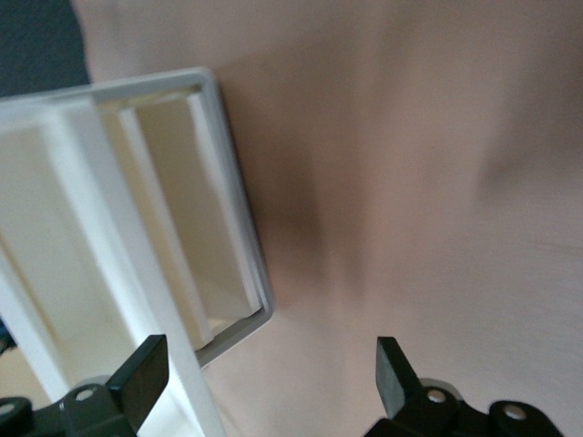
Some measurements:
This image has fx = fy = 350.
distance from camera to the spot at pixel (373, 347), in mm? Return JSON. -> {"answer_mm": 314}
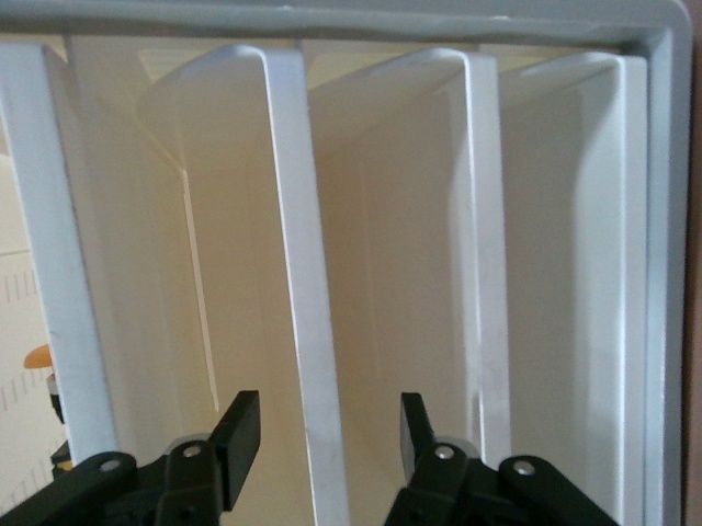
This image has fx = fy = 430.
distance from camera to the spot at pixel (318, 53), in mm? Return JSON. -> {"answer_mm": 136}
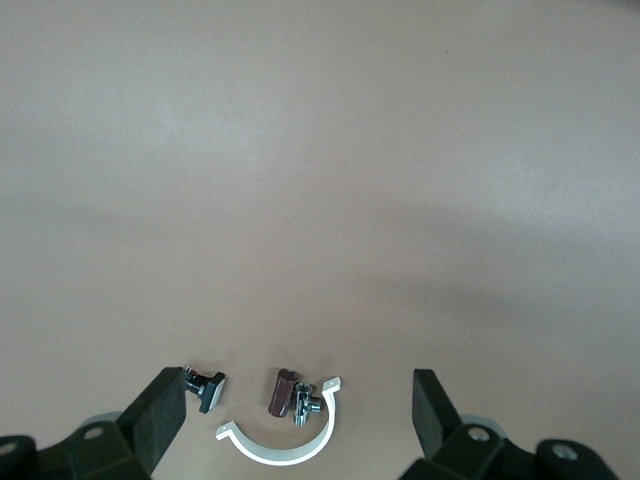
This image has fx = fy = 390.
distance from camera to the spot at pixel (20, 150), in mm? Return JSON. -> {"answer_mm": 511}
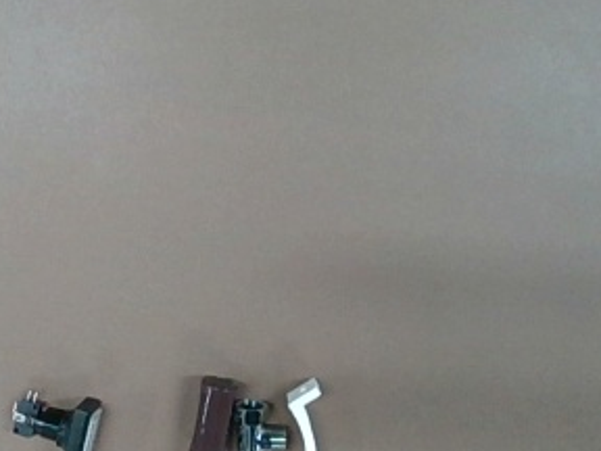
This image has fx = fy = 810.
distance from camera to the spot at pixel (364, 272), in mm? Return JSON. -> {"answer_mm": 623}
